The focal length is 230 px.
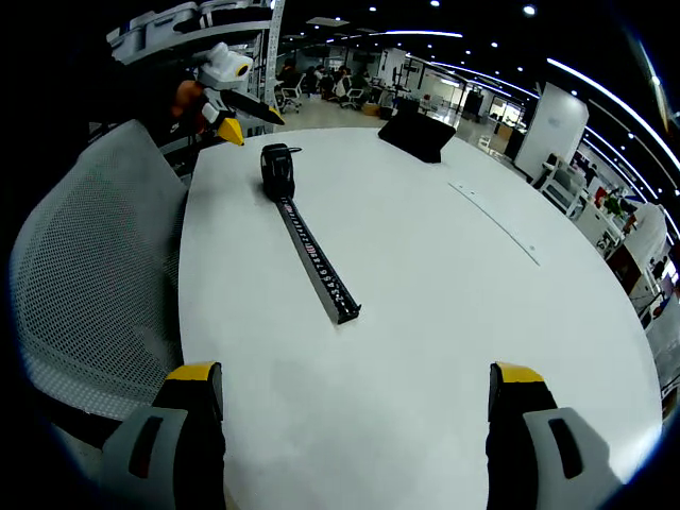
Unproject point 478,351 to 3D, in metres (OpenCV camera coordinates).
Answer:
(0.153, 0.107, 0.219)

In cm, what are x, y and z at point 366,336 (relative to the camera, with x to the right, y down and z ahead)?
(1.8, 7.8, 22.2)

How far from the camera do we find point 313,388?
17.9cm

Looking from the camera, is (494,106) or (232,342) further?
(494,106)

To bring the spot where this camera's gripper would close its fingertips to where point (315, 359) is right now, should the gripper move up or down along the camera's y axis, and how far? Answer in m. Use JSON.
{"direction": "down", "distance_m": 0.032}

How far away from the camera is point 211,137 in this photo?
84.6cm

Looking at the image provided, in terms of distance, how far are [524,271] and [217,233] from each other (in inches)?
20.76

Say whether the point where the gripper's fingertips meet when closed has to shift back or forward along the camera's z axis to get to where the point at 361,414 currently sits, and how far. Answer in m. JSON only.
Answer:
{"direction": "forward", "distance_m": 0.042}

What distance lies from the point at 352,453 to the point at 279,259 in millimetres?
232

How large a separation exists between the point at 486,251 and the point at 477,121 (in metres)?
6.351

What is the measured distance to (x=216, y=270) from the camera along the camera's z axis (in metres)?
0.250

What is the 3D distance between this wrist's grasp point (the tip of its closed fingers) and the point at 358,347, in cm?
9.1

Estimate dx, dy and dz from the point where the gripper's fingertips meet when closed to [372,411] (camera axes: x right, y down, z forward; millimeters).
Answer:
(17, 74, 44)

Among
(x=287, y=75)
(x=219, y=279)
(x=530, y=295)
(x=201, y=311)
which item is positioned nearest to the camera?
(x=201, y=311)

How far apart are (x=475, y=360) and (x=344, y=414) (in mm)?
157

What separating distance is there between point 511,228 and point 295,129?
3.078m

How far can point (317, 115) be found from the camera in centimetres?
335.7

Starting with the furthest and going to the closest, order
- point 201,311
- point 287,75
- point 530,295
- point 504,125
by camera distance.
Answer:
1. point 504,125
2. point 287,75
3. point 530,295
4. point 201,311

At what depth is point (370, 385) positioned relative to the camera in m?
0.188

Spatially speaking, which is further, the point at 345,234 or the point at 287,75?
the point at 287,75

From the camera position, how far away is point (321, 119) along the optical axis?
3.129 meters

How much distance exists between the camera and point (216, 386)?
8.1 centimetres

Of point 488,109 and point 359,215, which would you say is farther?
point 488,109

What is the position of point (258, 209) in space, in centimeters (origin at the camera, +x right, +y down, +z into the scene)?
(-14.6, -8.3, 34.0)

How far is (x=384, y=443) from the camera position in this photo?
0.489 feet

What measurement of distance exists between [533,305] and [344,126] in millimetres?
3391

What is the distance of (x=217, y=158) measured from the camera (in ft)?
1.555
